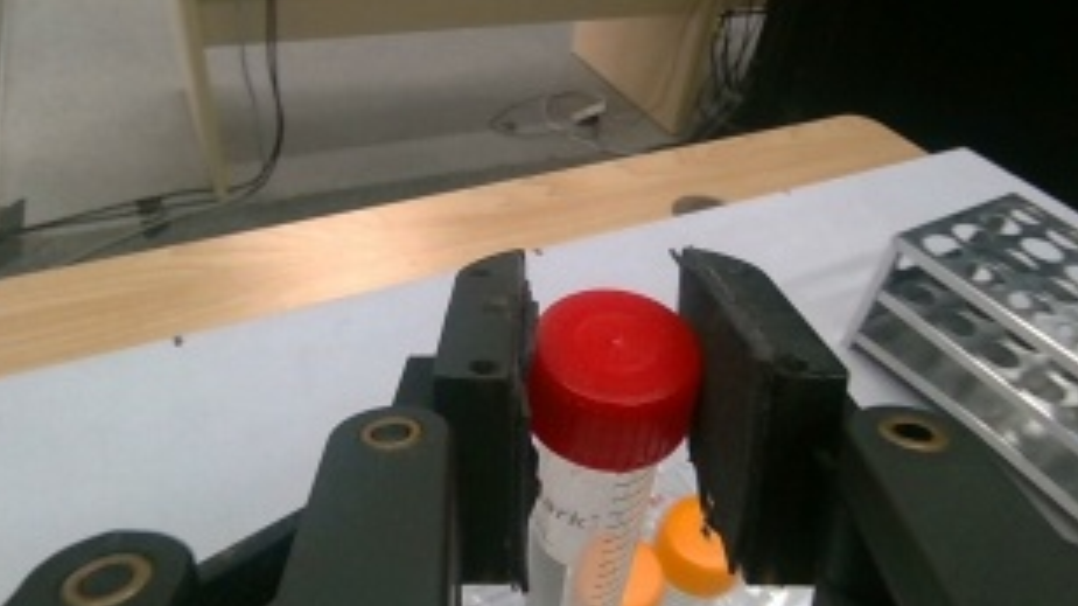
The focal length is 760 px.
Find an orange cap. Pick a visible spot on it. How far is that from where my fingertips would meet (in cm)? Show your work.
Where the fingertips would meet: at (592, 318), depth ≈ 11.2 cm
Orange cap: at (687, 544), depth ≈ 16.9 cm
Ahead = object depth - fingertip depth = 16.9 - 11.2 = 5.7 cm
Right of the fingertips ≈ 2.6 cm
Down from the fingertips ≈ 5.1 cm
Distance = √(ahead² + right² + down²) = √(5.7² + 2.6² + 5.1²) = 8.1 cm
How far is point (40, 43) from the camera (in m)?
2.10
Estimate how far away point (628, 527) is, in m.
0.10
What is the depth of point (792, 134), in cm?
64.2
